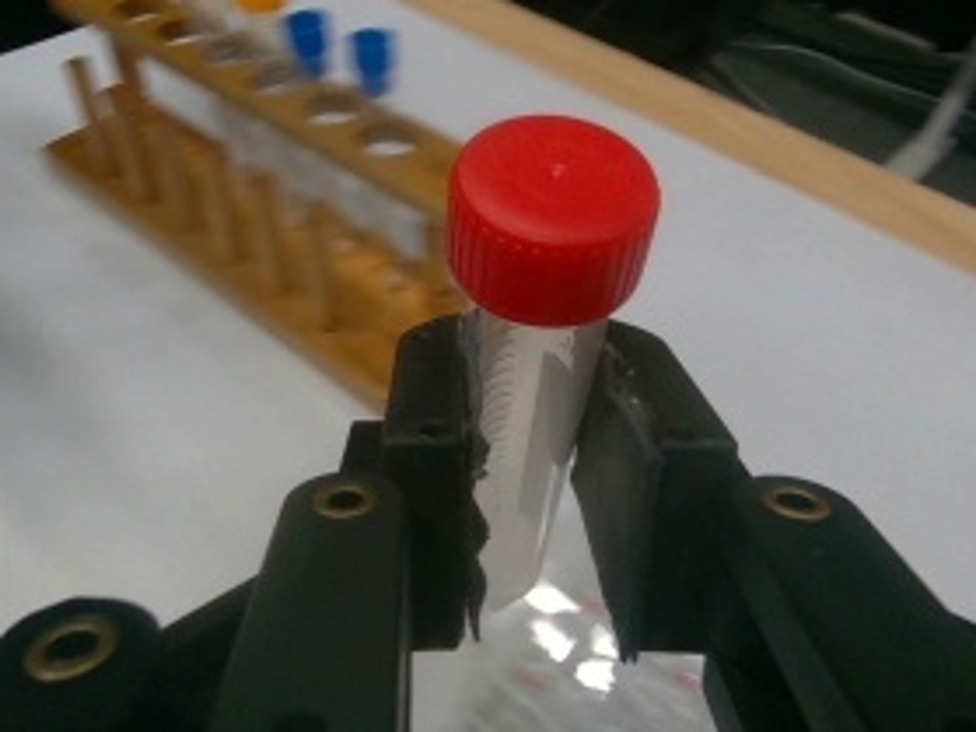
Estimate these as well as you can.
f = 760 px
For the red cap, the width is 1.7 centimeters.
